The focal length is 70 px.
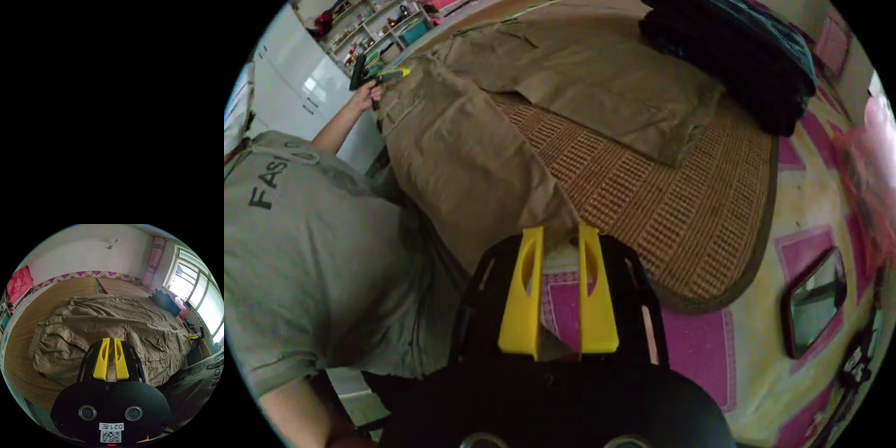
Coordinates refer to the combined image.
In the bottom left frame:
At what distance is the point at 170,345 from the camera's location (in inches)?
12.17

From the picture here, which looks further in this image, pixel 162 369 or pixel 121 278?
pixel 121 278

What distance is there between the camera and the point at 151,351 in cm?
26.1

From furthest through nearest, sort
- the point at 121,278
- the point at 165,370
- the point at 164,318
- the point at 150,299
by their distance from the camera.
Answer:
1. the point at 121,278
2. the point at 150,299
3. the point at 164,318
4. the point at 165,370

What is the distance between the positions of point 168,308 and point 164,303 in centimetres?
8.4

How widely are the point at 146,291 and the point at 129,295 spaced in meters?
0.77

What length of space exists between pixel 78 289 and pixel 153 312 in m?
0.82

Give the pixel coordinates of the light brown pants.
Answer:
[112,322]

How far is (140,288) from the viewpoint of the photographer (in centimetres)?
111.4

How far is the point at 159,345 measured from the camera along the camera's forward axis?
292mm

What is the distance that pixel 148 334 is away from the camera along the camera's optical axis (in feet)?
1.01

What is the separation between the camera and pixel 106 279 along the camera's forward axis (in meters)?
1.06

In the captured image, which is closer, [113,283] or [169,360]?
[169,360]

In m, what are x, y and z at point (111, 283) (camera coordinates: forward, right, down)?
(0.913, -0.030, -0.951)

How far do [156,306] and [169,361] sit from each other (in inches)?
26.13

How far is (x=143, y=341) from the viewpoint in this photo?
0.28 metres

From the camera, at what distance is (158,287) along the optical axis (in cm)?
127.0

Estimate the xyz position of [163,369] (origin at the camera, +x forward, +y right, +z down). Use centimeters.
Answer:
(23.0, 23.5, 14.8)
